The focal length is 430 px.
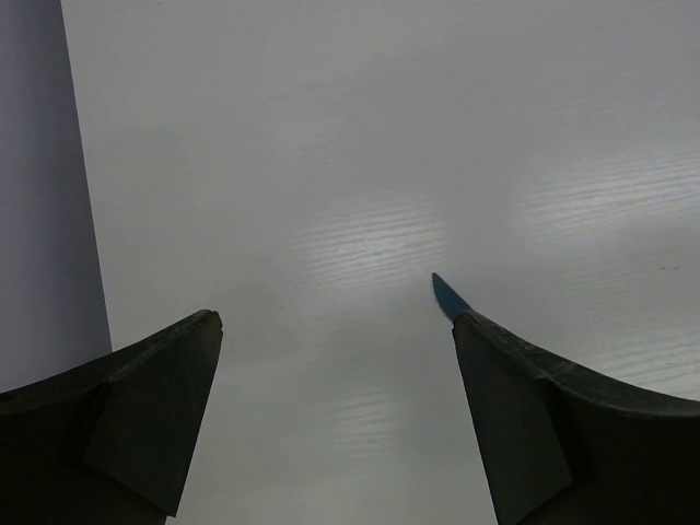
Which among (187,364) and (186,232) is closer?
(187,364)

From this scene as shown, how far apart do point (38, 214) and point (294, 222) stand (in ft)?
0.58

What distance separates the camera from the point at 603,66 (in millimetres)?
251

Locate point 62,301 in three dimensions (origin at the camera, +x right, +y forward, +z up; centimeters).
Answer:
(-20.3, 29.7, -2.3)

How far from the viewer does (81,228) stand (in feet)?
1.01

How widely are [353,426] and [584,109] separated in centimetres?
23.8

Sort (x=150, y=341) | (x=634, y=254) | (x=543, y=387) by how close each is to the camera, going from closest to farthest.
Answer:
(x=543, y=387)
(x=150, y=341)
(x=634, y=254)

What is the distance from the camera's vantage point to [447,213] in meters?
0.26

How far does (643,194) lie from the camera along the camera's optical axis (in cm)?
24.7

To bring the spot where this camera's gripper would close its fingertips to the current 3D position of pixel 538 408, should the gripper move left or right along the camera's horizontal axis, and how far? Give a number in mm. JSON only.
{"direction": "right", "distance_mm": 42}

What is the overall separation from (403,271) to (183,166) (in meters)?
0.16

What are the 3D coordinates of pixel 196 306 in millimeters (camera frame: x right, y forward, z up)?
(-104, 284, -25)

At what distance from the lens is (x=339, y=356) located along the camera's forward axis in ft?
0.89

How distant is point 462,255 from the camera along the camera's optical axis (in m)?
0.26

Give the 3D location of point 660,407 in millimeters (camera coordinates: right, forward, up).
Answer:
(45, 62, -20)

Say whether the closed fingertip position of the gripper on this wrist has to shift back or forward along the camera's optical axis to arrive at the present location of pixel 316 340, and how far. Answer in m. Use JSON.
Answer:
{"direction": "forward", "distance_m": 0.123}

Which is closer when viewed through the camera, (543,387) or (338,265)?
(543,387)

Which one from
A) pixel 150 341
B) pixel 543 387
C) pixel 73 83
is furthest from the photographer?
pixel 73 83

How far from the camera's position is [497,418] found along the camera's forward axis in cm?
10.7

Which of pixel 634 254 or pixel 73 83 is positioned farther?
pixel 73 83

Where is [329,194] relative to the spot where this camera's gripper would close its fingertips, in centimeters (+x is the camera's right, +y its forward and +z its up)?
(-0.9, 12.4, 6.4)

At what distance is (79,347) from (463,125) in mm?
302

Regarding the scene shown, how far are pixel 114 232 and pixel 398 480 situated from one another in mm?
250

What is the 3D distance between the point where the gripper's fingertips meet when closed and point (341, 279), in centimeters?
12.2

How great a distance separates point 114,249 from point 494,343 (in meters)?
0.27

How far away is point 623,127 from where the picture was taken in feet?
0.82

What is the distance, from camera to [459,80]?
0.863 ft
